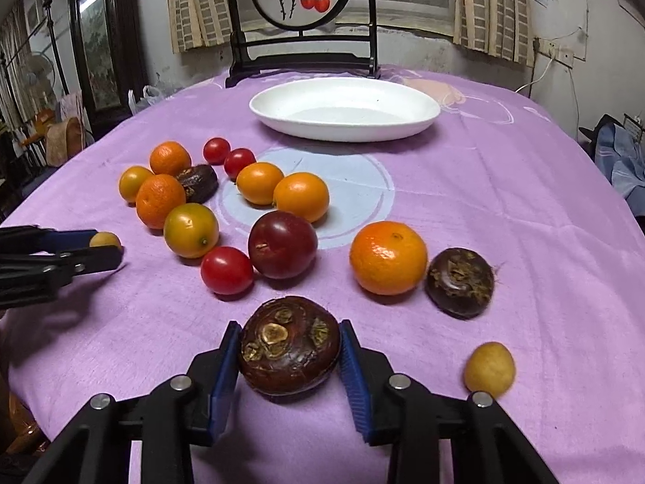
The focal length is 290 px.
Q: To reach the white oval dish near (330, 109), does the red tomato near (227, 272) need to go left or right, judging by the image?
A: right
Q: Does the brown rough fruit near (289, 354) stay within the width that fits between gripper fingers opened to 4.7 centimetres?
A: yes
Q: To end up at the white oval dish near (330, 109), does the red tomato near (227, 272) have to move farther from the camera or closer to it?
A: farther
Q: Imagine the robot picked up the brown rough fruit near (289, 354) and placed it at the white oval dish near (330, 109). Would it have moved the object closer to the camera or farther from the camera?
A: farther
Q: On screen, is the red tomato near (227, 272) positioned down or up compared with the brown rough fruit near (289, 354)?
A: up
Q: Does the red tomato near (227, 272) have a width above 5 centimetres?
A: no
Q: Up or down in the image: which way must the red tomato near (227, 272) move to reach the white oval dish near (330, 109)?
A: up
